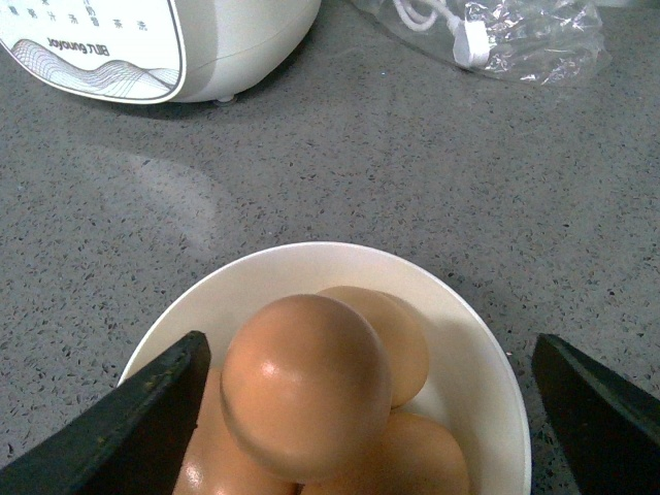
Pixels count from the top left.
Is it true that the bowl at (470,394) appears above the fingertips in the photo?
No.
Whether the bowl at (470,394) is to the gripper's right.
Yes.
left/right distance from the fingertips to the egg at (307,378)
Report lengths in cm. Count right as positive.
-1.2
